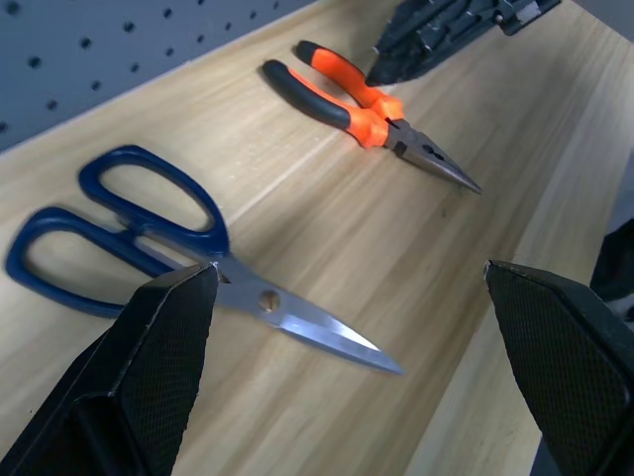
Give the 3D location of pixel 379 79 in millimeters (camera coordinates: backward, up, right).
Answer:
(-256, 106, 42)

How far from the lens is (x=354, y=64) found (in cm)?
27.0

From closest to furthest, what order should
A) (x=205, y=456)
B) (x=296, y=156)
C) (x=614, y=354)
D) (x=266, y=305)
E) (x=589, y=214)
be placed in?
1. (x=614, y=354)
2. (x=205, y=456)
3. (x=266, y=305)
4. (x=296, y=156)
5. (x=589, y=214)

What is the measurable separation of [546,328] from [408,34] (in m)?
0.21

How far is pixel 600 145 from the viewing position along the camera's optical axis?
341mm

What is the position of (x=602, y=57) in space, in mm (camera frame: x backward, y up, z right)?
(-428, 206, 321)

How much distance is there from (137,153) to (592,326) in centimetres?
19.9

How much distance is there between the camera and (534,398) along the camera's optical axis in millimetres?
80

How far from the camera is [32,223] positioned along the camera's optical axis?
16.7cm

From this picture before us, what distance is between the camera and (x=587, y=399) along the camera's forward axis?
0.06m

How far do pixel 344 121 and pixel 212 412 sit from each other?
17.9 cm

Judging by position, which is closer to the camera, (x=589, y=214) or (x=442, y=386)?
(x=442, y=386)

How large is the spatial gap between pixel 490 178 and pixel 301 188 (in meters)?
0.14

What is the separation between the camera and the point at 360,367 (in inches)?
7.32

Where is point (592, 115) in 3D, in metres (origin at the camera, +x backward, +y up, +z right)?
(-0.362, 0.118, 0.261)

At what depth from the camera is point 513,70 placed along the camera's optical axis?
1.174 feet

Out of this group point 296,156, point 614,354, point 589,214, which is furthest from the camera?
point 589,214

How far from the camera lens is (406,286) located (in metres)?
0.21

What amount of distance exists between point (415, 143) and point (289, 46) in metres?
0.12

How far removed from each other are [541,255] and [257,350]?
19.6cm

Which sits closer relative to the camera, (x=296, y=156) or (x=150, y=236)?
(x=150, y=236)

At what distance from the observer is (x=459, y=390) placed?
0.638 feet

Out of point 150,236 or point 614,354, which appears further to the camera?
point 150,236
